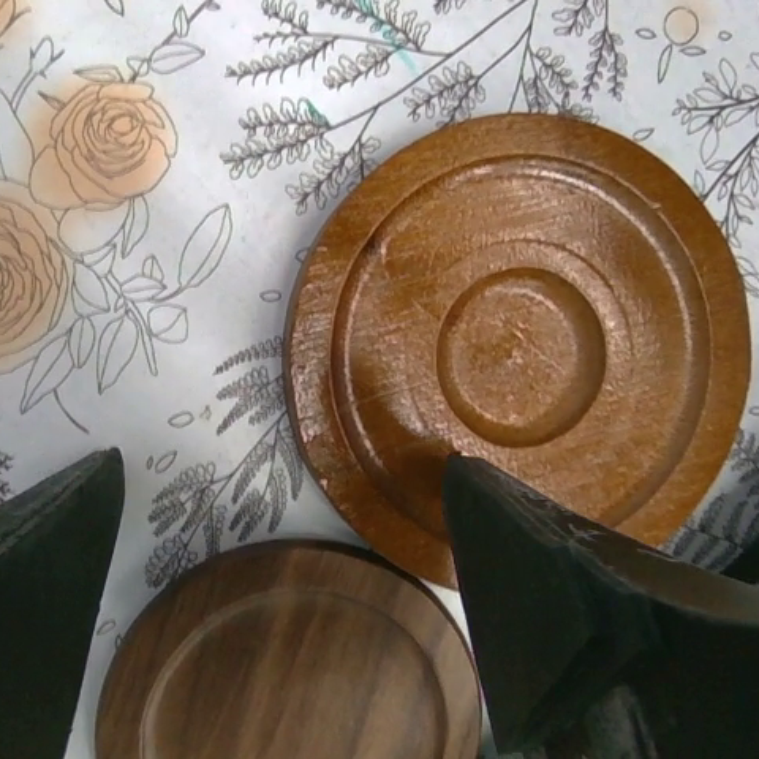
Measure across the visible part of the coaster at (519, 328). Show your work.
Actual span ≈ 10.8 cm
Opposite edges: (289, 388), (743, 296)
Span in pixels = √((743 - 289)² + (388 - 296)²) = 463 px
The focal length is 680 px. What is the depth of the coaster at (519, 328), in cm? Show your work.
Distance from the camera = focal length × actual span / span in pixels = 680 × 10.8 / 463 = 15.9 cm
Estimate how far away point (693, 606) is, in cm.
6.6
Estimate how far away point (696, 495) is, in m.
0.16
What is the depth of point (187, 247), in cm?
15.2
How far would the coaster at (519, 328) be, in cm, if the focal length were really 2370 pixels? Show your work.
Distance from the camera = focal length × actual span / span in pixels = 2370 × 10.8 / 463 = 55.3 cm
